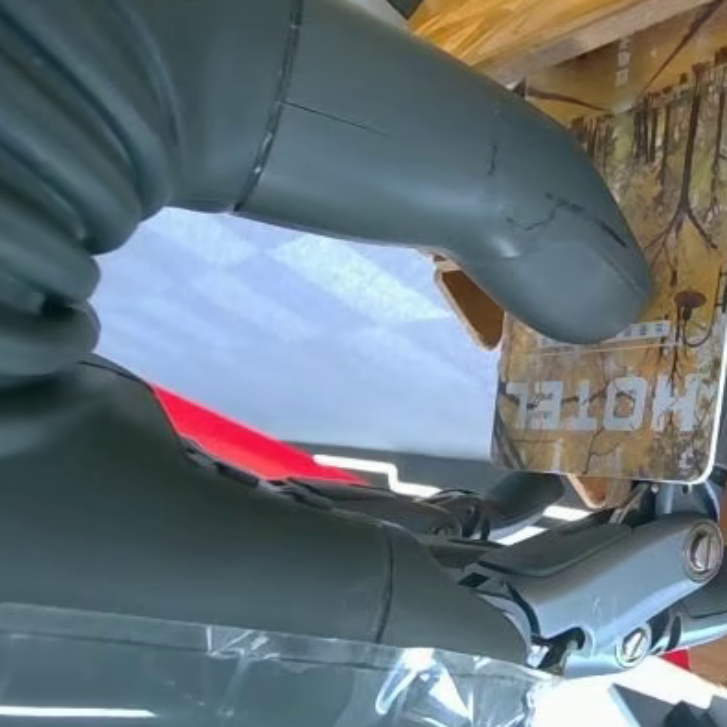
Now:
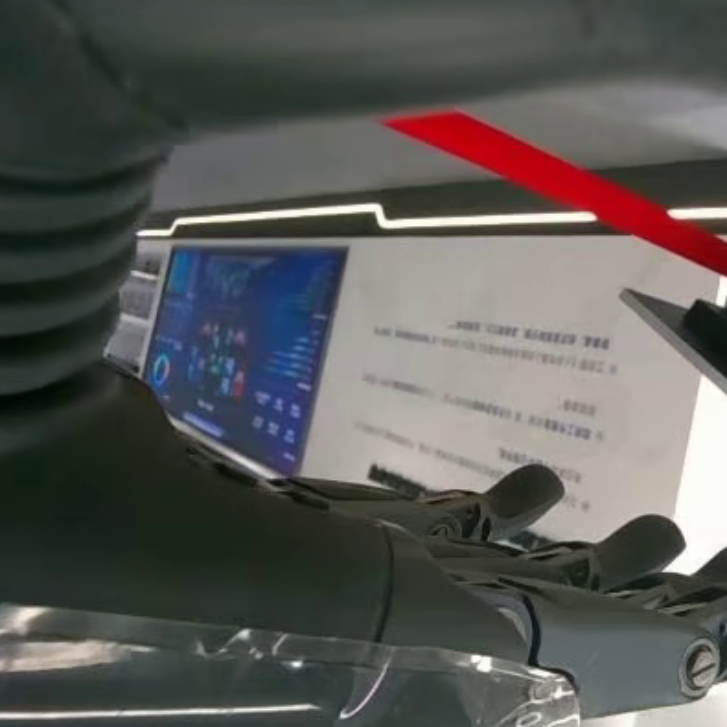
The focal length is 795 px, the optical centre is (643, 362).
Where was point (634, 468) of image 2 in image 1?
out of view
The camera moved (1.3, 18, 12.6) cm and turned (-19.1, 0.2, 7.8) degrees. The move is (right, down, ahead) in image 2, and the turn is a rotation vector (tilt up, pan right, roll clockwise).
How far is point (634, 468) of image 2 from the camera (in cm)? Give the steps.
In image 1: out of view, so can't triangulate
Depth ≈ 318.2 cm
